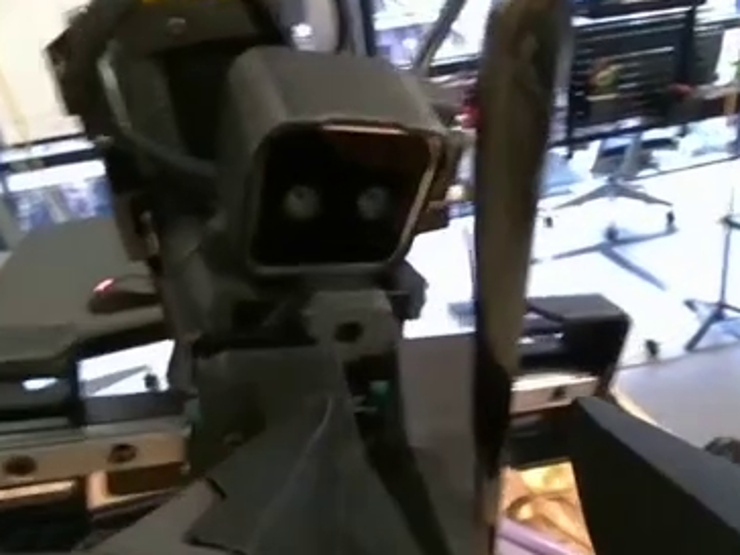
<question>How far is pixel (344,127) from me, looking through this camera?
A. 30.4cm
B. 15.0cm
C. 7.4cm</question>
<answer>B</answer>
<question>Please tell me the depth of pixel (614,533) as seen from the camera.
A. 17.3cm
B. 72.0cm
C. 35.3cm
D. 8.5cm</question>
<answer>D</answer>
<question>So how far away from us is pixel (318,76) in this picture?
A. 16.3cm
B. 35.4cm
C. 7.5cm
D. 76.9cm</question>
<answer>A</answer>
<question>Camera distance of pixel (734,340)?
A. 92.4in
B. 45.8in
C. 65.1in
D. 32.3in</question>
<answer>A</answer>
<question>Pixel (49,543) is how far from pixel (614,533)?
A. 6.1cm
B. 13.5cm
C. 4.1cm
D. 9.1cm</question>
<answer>B</answer>
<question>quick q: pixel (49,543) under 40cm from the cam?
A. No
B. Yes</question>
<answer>B</answer>
